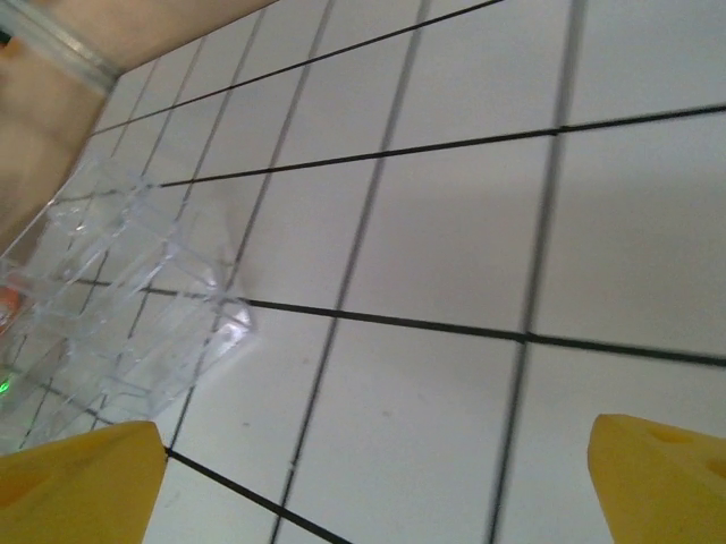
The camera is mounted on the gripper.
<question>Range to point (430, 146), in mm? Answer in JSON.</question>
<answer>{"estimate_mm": 250}</answer>
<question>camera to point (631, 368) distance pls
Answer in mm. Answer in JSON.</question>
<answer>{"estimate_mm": 156}</answer>
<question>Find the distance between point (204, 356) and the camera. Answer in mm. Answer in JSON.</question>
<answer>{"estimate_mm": 288}</answer>
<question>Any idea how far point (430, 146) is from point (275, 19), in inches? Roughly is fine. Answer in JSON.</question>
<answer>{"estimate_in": 10}</answer>
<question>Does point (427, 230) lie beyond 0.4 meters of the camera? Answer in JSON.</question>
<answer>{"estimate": false}</answer>
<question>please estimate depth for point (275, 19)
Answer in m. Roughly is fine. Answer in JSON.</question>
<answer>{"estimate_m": 0.42}</answer>
